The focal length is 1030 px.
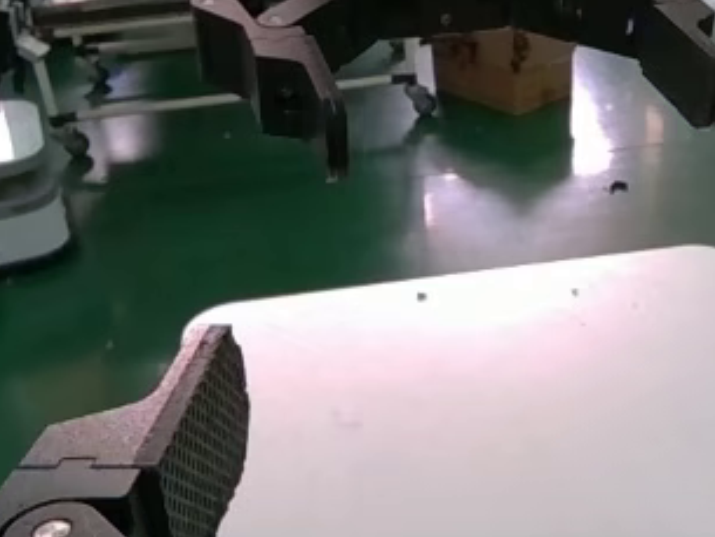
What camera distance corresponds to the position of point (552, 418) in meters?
0.773

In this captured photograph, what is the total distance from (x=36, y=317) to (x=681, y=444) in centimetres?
146.0

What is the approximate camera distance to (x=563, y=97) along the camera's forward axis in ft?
8.723

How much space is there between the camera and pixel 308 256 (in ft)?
6.802

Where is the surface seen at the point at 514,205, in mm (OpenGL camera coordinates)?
(348, 138, -2223)

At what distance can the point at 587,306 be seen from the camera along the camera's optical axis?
887 mm

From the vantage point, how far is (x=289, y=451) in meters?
0.780

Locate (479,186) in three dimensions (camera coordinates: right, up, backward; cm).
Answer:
(27.9, 18.3, -229.1)

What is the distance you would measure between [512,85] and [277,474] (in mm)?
1902

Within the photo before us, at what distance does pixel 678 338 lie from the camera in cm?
83.5

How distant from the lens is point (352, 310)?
908mm

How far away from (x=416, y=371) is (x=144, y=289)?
4.104 feet

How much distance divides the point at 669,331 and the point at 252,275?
1274 mm

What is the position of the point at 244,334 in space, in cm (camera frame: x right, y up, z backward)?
(-9.3, -5.7, -89.9)

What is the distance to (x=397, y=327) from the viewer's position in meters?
0.887

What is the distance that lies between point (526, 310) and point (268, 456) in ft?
0.862

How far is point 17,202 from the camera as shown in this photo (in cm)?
200.5
